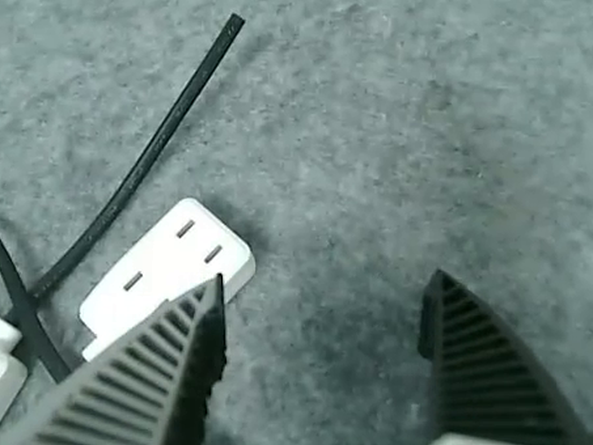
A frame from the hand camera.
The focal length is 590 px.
1. Tell me the distance between the spot at (549, 165) and the white outlet socket seen at (170, 263).
The distance from the spot at (549, 165) to the white outlet socket seen at (170, 263) is 0.130 m.
2. How far away from the viewer does the white outlet socket seen at (170, 263) sit?
The z-distance from the camera to the white outlet socket seen at (170, 263) is 0.177 m.
3. How far does the spot at (592, 426) lie from the point of view of this shot?
The spot at (592, 426) is at a depth of 0.175 m.
4. Compute the depth of the spot at (156, 94) in camera coordinates.
The spot at (156, 94) lies at roughly 0.220 m from the camera.
5. distance camera the spot at (542, 210)
In camera coordinates, the spot at (542, 210) has a depth of 0.198 m.
6. Please determine how far apart the spot at (592, 426) and the spot at (156, 94) are.
The straight-line distance between the spot at (592, 426) and the spot at (156, 94) is 0.180 m.
7. If you measured from the camera, would the spot at (253, 355) or the spot at (189, 17) be closer?
Of the two, the spot at (253, 355) and the spot at (189, 17), the one nearest the camera is the spot at (253, 355).
